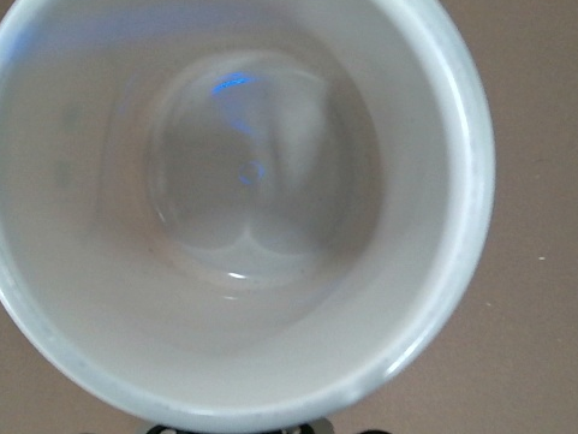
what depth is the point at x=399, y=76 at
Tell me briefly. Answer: Depth: 10.6 cm.
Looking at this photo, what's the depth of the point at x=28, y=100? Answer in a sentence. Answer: Its depth is about 9.1 cm.
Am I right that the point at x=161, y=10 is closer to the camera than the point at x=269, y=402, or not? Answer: no
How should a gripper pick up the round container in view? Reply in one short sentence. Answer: Grip it gently by the rim or the outer wall and keep it upright.
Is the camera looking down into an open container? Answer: Yes, into its open top.
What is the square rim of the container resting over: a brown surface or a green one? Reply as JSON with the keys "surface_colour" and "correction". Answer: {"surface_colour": "brown", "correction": "The rim is round, not square."}
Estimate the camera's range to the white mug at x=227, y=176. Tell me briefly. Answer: Approximately 16.8 cm.
